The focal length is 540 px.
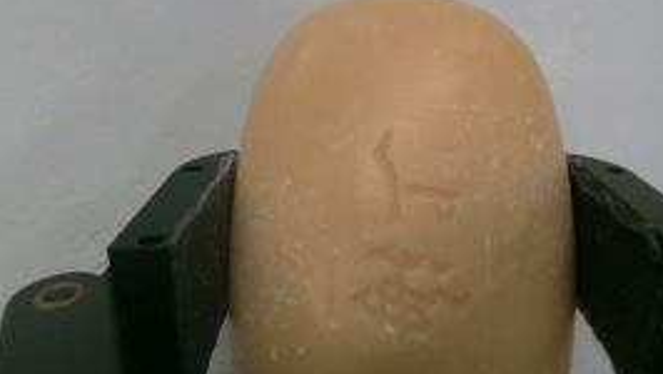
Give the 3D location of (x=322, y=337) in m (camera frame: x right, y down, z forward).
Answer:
(-0.001, 0.021, 0.076)

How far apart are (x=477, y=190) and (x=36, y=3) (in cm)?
11.8

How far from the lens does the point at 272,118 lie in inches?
3.60

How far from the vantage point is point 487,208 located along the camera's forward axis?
8.1 centimetres

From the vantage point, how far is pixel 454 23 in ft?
0.312

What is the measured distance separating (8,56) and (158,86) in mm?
36

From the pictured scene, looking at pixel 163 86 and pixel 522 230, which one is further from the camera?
pixel 163 86

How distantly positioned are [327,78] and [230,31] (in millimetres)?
55

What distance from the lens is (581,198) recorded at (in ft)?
0.298

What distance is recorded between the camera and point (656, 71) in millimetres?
132

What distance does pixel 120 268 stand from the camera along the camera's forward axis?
0.240ft

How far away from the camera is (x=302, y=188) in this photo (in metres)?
0.083

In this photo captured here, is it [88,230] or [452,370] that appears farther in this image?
[88,230]

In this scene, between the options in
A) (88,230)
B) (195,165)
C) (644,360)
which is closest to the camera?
(644,360)

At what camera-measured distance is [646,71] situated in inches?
5.20

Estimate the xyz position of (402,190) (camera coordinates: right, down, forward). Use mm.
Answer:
(11, 1, 80)

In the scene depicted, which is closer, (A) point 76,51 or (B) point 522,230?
(B) point 522,230

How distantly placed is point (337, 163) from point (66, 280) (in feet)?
0.137

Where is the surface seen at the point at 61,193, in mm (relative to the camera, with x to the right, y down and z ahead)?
(-61, 2, 127)

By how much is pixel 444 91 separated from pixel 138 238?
0.167 feet

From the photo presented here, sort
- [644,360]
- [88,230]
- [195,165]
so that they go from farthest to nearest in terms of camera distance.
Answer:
[88,230]
[195,165]
[644,360]

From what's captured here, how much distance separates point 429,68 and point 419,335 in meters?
0.042

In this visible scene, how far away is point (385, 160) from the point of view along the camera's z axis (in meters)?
0.082
